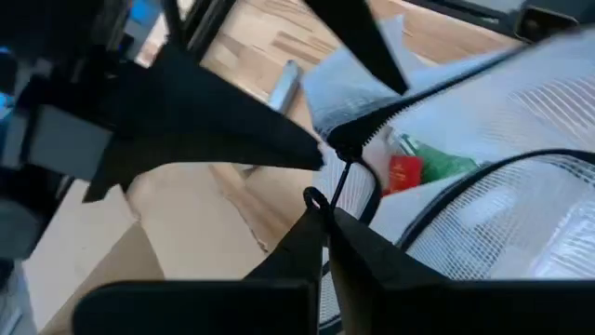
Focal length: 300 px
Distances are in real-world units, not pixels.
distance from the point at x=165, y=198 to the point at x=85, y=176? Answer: Estimated: 25.9 cm.
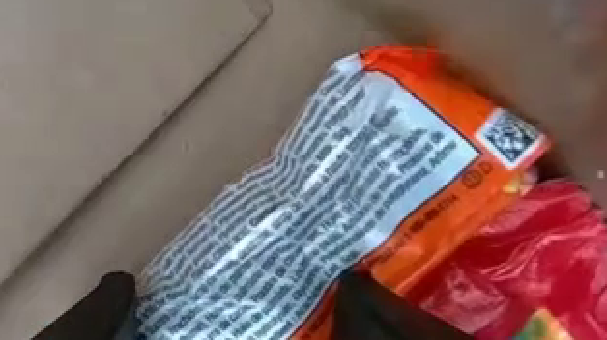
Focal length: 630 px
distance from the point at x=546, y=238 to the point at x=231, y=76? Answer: Estimated: 6.0 cm.
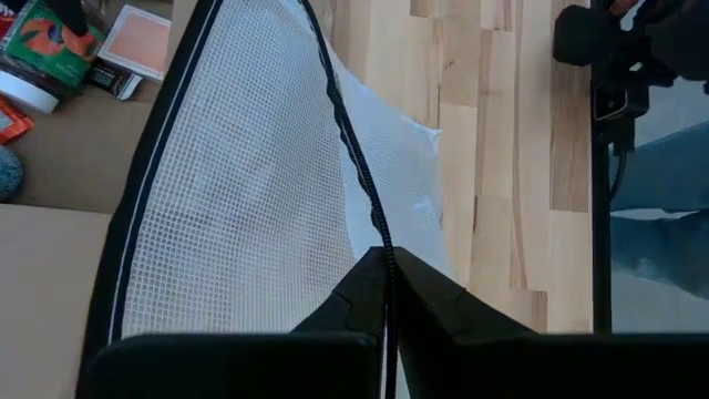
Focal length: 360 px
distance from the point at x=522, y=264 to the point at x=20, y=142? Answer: Estimated: 54.9 cm.
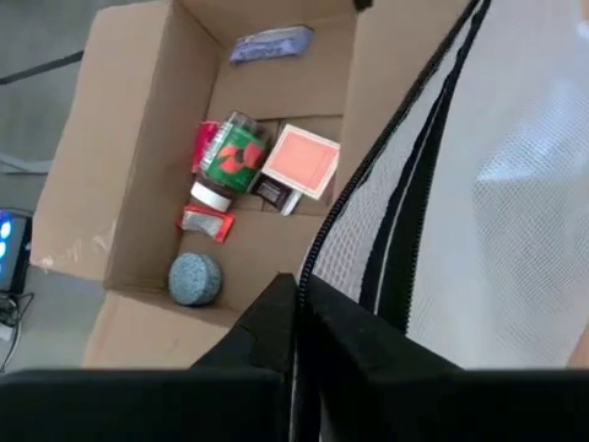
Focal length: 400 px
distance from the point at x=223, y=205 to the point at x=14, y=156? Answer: Estimated: 301.8 cm.
